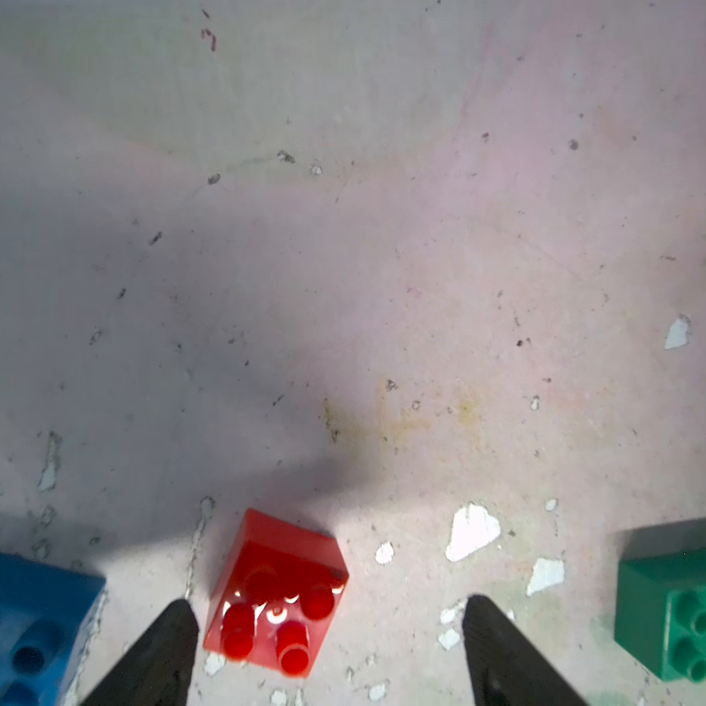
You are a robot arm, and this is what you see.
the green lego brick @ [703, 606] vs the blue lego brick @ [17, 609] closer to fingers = the blue lego brick
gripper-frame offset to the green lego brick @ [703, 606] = right 12.6 cm, down 3.5 cm, forward 2.3 cm
